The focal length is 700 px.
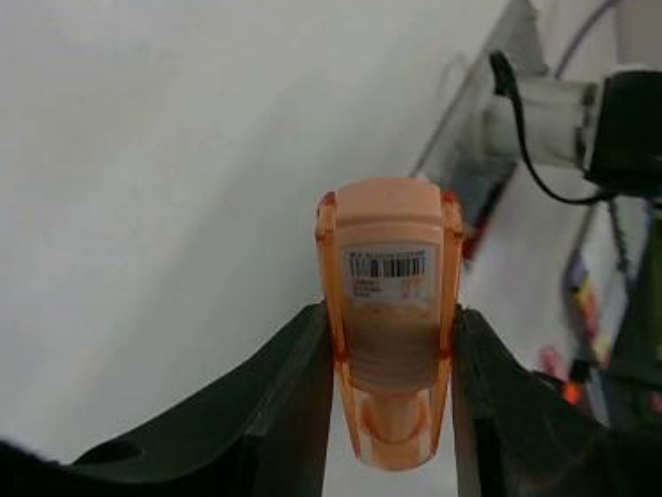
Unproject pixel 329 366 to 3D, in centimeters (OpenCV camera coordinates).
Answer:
(0.0, 2.2, 13.1)

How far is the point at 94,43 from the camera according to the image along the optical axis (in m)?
0.263

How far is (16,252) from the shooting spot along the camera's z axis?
25.6 cm

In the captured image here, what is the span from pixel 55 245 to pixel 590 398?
78.1cm

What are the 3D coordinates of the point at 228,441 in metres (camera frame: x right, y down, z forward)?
(-0.011, 0.022, 0.080)

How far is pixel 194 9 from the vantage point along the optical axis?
0.972 ft

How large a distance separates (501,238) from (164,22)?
0.397m

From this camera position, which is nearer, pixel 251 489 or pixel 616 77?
pixel 251 489

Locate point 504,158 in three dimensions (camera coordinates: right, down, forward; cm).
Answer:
(13.9, -7.1, 54.1)

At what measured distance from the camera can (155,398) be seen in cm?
32.1

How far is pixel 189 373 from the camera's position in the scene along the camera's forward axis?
334mm

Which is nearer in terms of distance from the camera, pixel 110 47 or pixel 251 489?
pixel 251 489

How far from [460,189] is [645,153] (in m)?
0.142

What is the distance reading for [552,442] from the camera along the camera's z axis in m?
0.074

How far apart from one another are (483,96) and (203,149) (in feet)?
0.892

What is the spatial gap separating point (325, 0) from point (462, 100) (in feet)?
0.567

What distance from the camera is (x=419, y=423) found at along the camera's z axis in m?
0.158

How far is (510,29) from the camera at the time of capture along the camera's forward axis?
54.3cm

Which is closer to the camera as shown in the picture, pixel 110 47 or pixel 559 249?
pixel 110 47

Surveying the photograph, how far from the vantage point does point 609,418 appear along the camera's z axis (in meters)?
1.003

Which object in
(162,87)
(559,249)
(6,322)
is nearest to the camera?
(6,322)

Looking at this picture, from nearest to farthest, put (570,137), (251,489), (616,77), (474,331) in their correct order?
1. (251,489)
2. (474,331)
3. (616,77)
4. (570,137)

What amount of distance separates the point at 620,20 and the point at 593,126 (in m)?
0.401
